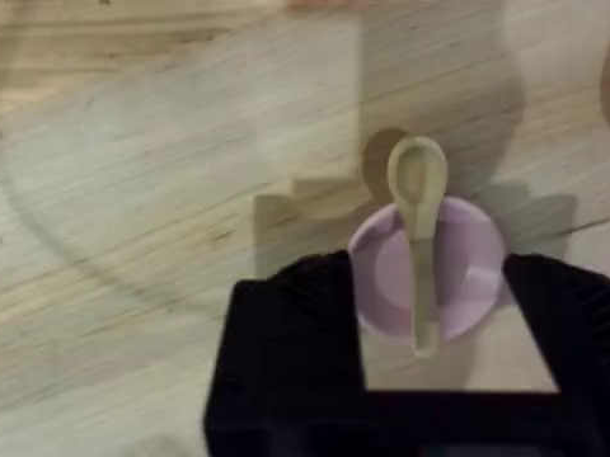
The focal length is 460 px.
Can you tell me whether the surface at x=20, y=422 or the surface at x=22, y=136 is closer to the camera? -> Looks like the surface at x=22, y=136.
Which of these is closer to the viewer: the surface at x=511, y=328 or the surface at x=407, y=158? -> I'd say the surface at x=407, y=158.
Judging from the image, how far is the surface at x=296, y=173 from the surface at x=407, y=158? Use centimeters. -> 5 cm
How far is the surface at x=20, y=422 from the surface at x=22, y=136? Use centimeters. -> Just about 16 cm.
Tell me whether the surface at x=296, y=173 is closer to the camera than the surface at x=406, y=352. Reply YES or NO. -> YES
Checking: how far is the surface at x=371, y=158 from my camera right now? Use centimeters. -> Looks like 21 cm.
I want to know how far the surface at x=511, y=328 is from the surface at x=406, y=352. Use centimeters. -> 6 cm
